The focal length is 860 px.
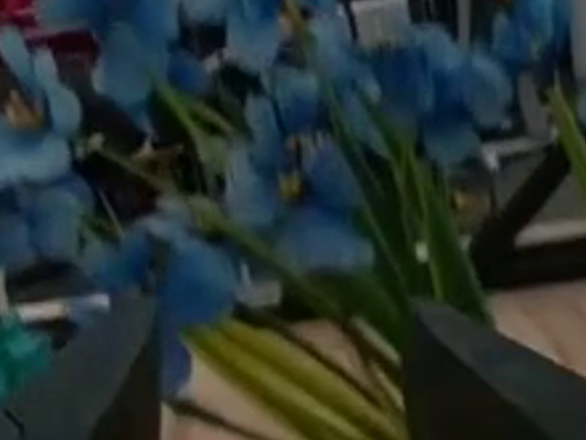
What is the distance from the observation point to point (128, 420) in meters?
0.079

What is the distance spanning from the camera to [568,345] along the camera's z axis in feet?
2.094

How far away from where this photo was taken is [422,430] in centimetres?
10.2

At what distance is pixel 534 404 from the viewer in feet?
0.256

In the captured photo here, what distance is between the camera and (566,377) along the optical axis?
85 millimetres

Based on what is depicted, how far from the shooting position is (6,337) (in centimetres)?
60.5

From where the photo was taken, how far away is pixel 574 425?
7.4cm

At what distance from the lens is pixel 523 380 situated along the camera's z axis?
0.083 metres
